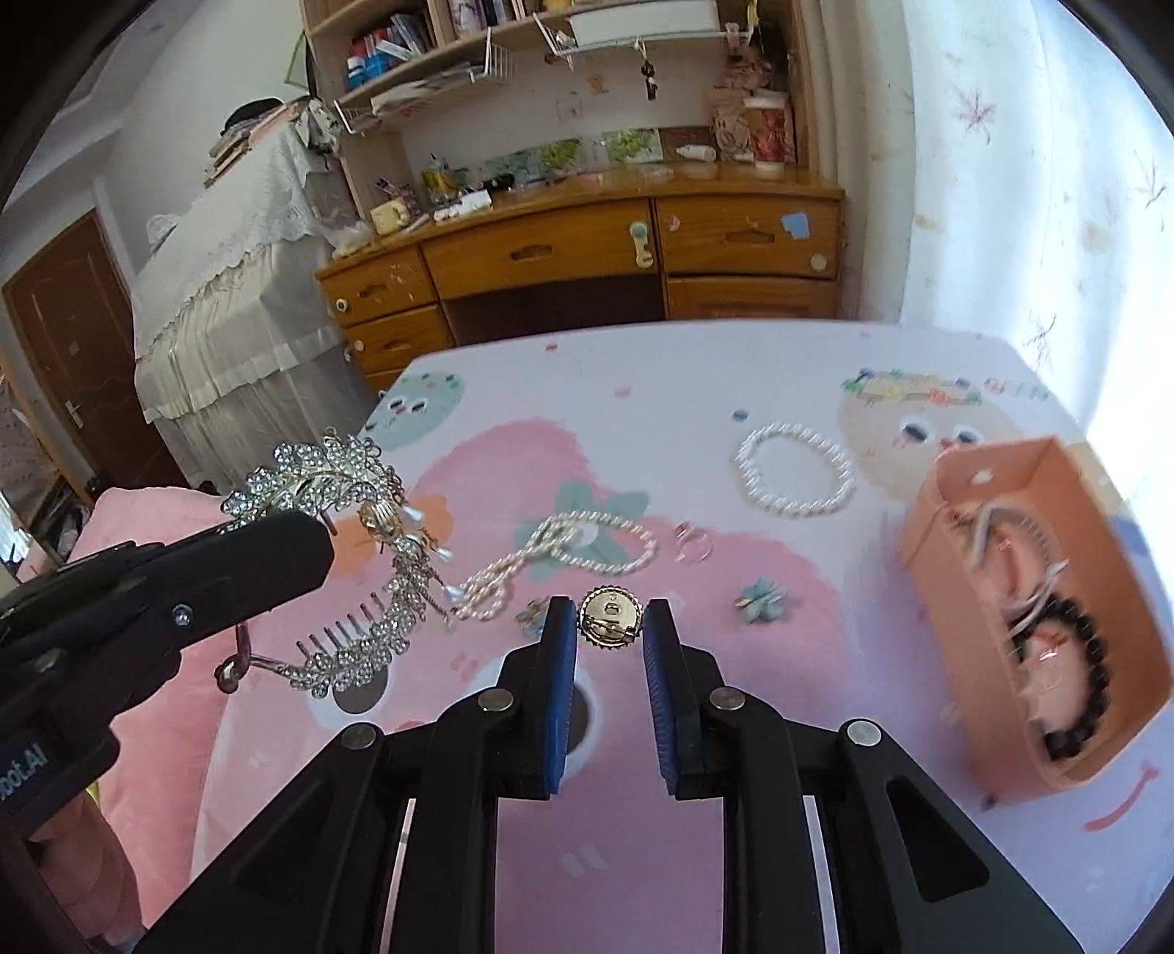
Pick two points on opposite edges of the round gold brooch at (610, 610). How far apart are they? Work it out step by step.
True size ≈ 1.7 cm
Endpoints: (610, 585), (610, 649)
Apparent size = 649 − 585 = 64 px
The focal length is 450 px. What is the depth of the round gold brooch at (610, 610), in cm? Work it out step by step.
Distance from the camera = focal length × true size / apparent size = 450 × 1.7 / 64 = 12.0 cm
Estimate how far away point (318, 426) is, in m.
1.10
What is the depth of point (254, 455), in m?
1.25
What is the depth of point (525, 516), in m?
0.26
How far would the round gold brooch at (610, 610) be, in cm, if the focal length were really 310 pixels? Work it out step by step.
Distance from the camera = focal length × true size / apparent size = 310 × 1.7 / 64 = 8.2 cm
